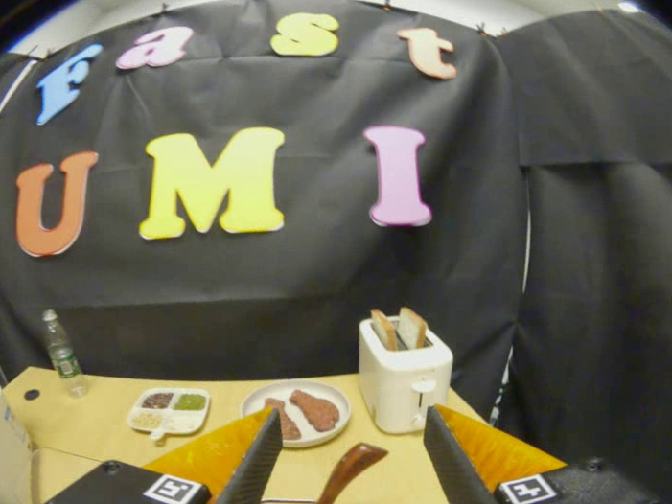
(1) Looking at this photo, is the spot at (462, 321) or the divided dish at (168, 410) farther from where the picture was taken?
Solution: the spot at (462, 321)
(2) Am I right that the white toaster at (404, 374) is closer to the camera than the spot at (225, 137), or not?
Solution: yes
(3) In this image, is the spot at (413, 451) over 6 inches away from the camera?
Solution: yes
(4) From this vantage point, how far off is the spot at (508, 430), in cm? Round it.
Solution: 79 centimeters
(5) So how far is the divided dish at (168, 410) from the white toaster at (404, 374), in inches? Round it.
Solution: 18 inches
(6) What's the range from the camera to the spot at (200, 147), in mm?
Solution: 710 millimeters
